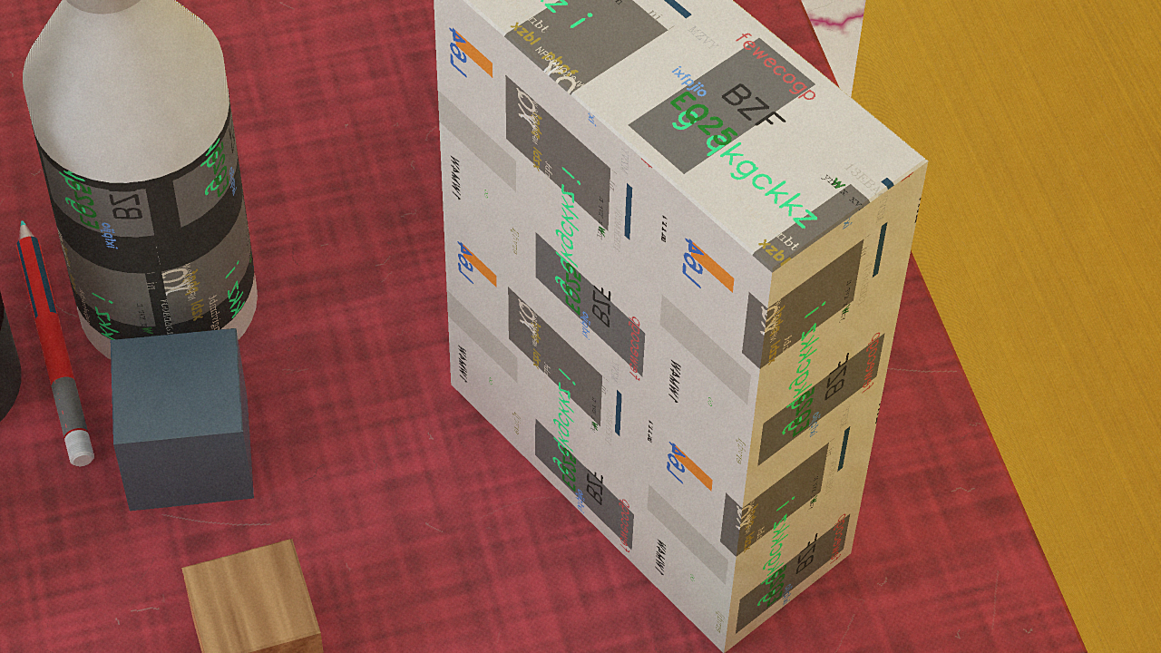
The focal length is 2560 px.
The z-distance from the camera to the cube seen at (180, 419) is 88.7 centimetres.
The distance from the camera to the spot at pixel (983, 632) is 89.3 centimetres.
From the viewpoint of this photo, the spot at pixel (667, 565) is 88.2 centimetres away.
